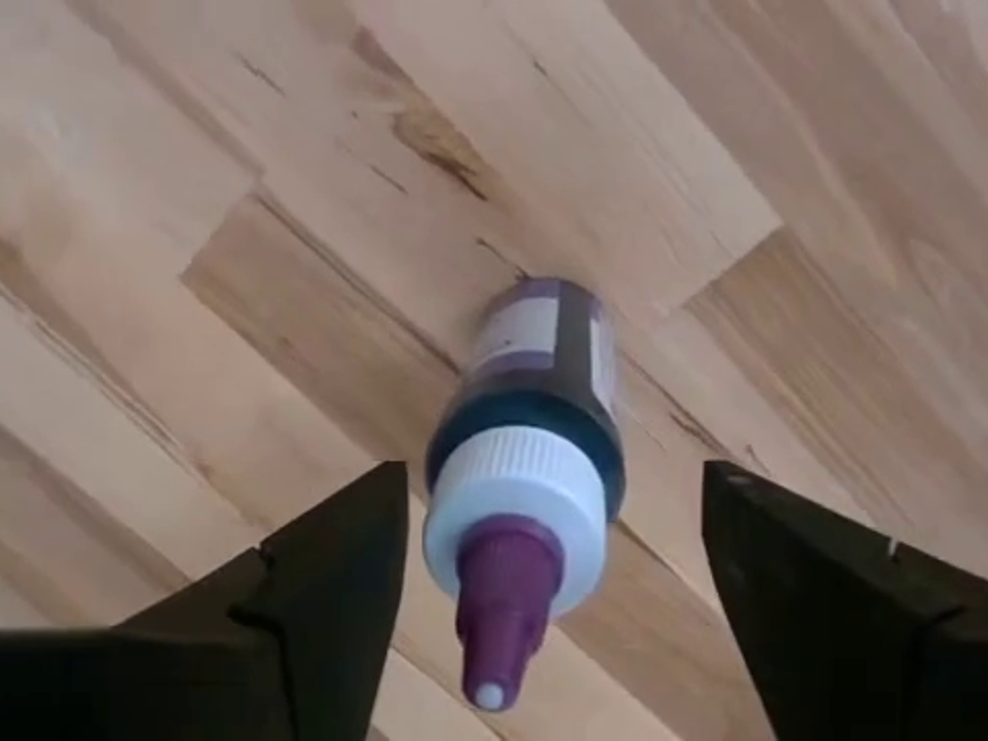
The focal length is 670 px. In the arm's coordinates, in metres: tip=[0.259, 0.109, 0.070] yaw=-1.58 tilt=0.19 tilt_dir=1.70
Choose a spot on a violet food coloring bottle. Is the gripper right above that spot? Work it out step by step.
Violet food coloring bottle: pixel (532, 392)
Where the gripper would land: (562, 485)
Gap right in the picture ≈ -0.006 m
Gap up in the picture ≈ 0.016 m
Picture right, in the arm's axes = (cos(yaw), sin(yaw)) = (cos(-1.58), sin(-1.58)) = (-0.009, -1.000)
Picture up, in the arm's axes = (-sin(yaw), cos(yaw)) = (1.000, -0.009)
Move = gap right × picture right + gap up × picture up = -0.006 × (-0.009, -1.000) + 0.016 × (1.000, -0.009) = (0.016, 0.006) m
Target = tip + move = (0.259, 0.109) + (0.016, 0.006) = (0.275, 0.115) m
Distance to move = √(0.016² + 0.006²) = 0.017 m
Lined up (within 0.02 m)? 0.017 < 0.02, so yes
